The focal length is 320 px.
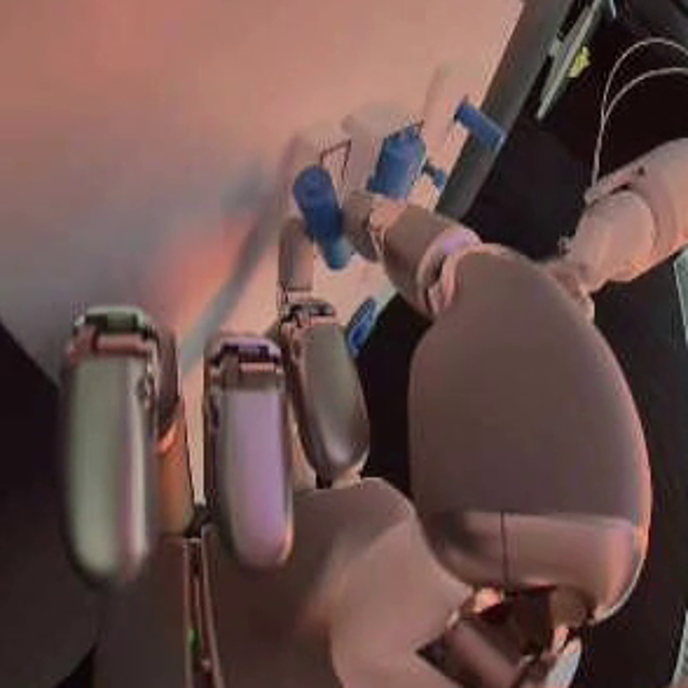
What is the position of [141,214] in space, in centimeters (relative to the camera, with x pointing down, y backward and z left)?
(-3.0, -8.1, 6.2)

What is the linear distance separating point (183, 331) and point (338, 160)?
0.09 m

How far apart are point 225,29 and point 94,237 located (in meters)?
0.06

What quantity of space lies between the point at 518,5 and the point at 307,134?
10.48 inches

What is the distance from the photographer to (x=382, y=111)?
0.14 meters

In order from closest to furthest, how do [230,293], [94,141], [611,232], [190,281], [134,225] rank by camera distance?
[94,141] < [134,225] < [190,281] < [230,293] < [611,232]

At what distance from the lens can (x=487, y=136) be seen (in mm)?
209

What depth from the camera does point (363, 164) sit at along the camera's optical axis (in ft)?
0.45

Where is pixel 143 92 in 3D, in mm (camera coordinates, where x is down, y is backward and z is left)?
(-49, -60, 52)

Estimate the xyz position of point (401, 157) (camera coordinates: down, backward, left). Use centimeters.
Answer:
(-6.9, -13.4, -2.7)

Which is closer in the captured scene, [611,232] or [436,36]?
[436,36]

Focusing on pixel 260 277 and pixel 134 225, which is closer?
pixel 134 225

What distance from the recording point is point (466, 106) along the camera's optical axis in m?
0.21

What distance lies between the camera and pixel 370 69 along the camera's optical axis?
0.12 meters

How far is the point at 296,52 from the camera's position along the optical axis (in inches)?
3.46

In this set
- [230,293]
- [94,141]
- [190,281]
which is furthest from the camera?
[230,293]

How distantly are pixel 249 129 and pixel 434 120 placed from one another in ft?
0.52

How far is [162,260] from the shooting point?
98 mm

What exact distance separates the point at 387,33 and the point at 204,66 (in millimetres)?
89

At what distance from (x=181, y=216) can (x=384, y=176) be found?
0.305ft

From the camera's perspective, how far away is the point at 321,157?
11.5cm

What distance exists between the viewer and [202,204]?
99 millimetres

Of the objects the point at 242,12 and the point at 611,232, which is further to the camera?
the point at 611,232
